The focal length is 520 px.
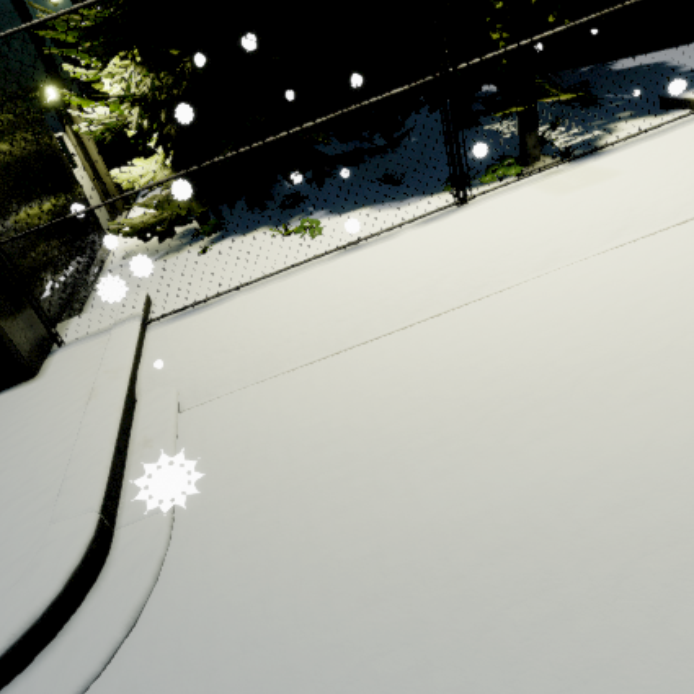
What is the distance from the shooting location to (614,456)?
9.54ft

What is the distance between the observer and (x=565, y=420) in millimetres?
3230

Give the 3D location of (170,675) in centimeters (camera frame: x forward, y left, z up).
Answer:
(239, 87, -162)

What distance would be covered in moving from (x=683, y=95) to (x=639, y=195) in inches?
111

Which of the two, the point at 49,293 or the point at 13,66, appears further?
the point at 13,66

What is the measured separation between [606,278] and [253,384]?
3079mm

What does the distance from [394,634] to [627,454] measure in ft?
5.22

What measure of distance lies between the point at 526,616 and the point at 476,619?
0.21 m

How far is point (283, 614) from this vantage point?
254cm

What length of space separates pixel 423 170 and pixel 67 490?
23.0 ft

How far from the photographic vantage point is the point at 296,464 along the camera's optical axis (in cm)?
350

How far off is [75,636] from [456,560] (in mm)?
2094

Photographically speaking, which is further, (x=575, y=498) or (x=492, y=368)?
(x=492, y=368)

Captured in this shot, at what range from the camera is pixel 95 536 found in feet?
10.1

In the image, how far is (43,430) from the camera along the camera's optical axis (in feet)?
14.2

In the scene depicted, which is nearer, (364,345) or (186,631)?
(186,631)

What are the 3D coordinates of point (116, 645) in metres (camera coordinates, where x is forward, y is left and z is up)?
(2.58, 1.23, -1.60)

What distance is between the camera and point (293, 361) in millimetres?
4765

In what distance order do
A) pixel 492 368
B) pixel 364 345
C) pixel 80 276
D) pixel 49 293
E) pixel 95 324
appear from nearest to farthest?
1. pixel 492 368
2. pixel 364 345
3. pixel 95 324
4. pixel 49 293
5. pixel 80 276

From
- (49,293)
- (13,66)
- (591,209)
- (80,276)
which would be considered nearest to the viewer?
(591,209)

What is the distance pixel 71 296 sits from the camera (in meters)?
7.83

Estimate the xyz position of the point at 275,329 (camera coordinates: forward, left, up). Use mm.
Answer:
(5157, 729, 162)

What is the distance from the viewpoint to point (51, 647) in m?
2.62
